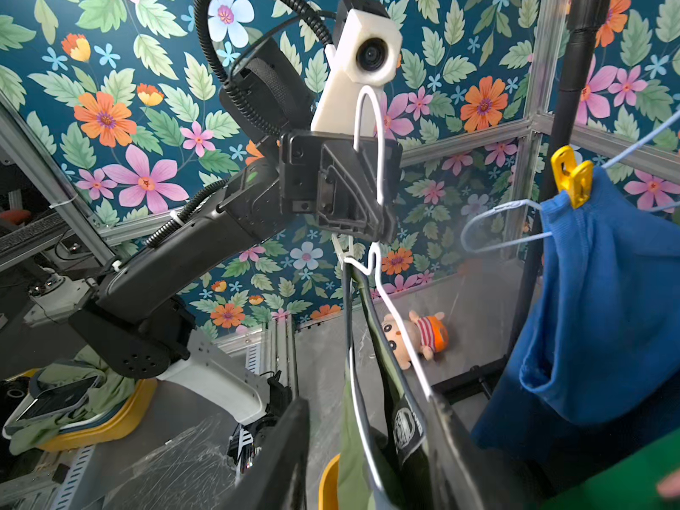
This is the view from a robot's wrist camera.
Q1. Checking: how far is the spot at column 665, row 294 from my camera right now?
A) 12 cm B) 25 cm C) 51 cm D) 105 cm
A1. B) 25 cm

Q2. Checking: how far is the spot at column 420, row 304 from my camera right now?
A) 81 cm B) 40 cm
A2. A) 81 cm

Q3. Checking: how far is the spot at column 95, row 409 from my camera right now?
A) 64 cm B) 118 cm
A3. A) 64 cm

Q4. Checking: how far is the spot at column 368, row 235 from my camera right now?
A) 8 cm B) 4 cm C) 18 cm
A4. C) 18 cm

